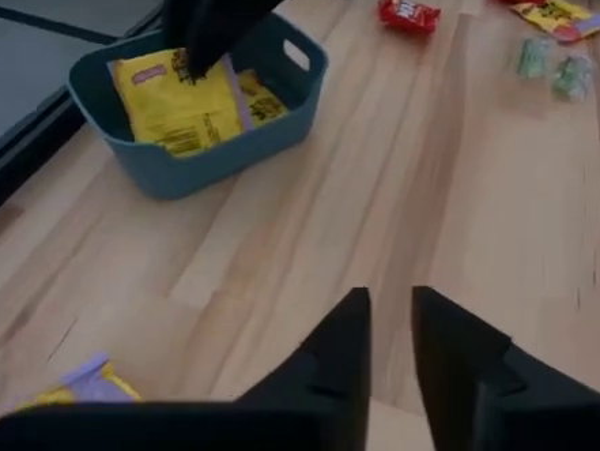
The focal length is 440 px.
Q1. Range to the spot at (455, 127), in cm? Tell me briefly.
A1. About 34.7 cm from the camera.

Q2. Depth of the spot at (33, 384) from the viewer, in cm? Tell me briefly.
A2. It's roughly 23.1 cm from the lens.

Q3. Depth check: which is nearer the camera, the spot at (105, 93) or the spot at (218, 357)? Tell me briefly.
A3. The spot at (218, 357), it seems.

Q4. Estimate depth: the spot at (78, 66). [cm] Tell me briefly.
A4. 29.7 cm or so.

